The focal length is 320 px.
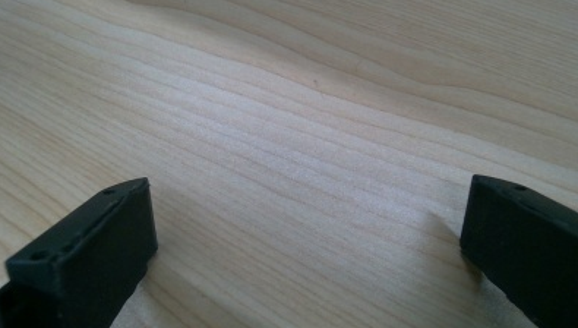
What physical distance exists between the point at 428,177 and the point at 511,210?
0.128 feet

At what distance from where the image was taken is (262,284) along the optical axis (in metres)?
0.091

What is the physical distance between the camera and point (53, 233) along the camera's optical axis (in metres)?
0.056

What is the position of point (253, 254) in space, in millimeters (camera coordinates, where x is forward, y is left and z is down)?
(95, 11, 27)

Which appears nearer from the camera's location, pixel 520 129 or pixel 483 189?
pixel 483 189

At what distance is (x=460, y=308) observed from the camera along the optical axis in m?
0.090

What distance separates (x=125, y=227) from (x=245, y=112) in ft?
0.209

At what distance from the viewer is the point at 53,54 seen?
12.8 cm

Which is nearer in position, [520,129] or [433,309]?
[433,309]

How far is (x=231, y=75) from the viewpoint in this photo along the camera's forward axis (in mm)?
126

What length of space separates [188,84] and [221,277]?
7.4cm

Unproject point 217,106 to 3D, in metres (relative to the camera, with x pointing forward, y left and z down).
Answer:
(0.119, 0.027, -0.022)

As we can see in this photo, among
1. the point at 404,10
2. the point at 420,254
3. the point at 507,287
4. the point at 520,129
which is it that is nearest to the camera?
the point at 507,287

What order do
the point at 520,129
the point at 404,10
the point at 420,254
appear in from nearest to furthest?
the point at 420,254, the point at 520,129, the point at 404,10

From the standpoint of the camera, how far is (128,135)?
112 millimetres

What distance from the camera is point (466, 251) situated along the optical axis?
0.094 meters

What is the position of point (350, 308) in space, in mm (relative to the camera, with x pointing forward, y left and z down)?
(89, -17, 40)

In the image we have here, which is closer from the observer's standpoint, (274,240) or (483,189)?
(483,189)

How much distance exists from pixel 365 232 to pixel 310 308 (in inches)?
1.09

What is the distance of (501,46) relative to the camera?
0.137 m

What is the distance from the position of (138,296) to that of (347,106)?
9.3 centimetres

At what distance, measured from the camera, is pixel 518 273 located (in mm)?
69
